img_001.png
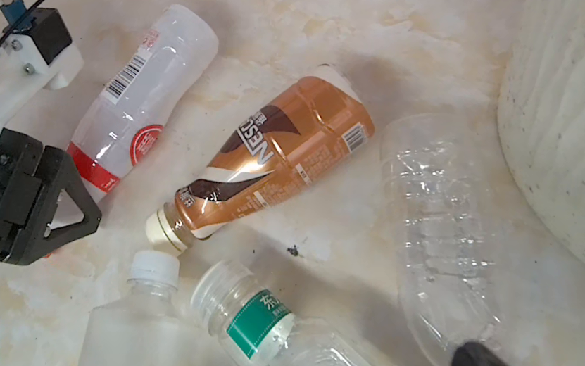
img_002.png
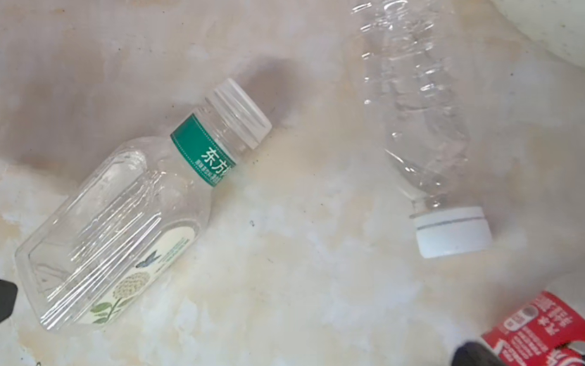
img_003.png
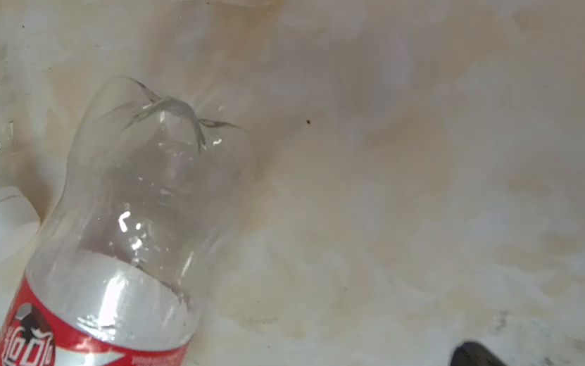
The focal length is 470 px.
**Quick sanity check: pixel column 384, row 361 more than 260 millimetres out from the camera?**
No

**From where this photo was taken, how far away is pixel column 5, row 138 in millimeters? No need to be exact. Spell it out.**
Two hundred seven millimetres

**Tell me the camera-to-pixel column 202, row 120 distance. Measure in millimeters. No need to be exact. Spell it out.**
One hundred ninety-two millimetres

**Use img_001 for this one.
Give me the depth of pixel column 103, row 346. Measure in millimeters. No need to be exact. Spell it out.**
Two hundred sixty-three millimetres

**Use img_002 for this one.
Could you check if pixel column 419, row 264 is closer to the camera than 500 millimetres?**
Yes

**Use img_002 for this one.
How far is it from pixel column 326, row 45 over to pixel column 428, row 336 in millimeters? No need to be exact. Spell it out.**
One hundred sixty-four millimetres

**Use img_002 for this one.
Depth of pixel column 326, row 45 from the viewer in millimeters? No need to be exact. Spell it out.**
Three hundred five millimetres

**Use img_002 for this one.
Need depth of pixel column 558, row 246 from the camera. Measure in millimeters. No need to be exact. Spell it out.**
Two hundred fifty-two millimetres

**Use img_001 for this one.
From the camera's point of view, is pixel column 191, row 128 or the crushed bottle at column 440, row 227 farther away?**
Pixel column 191, row 128

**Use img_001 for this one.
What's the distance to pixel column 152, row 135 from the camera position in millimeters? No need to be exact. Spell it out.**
Three hundred forty-four millimetres

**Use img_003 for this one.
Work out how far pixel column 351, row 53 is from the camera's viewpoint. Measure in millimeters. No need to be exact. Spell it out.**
One hundred eighty-one millimetres

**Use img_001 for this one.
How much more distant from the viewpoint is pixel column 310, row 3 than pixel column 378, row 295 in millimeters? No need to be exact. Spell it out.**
Ninety-six millimetres

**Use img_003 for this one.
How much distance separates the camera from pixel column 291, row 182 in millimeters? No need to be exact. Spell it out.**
One hundred eighty-five millimetres

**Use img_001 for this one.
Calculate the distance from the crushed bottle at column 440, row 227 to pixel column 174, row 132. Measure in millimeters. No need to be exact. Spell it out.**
Two hundred five millimetres

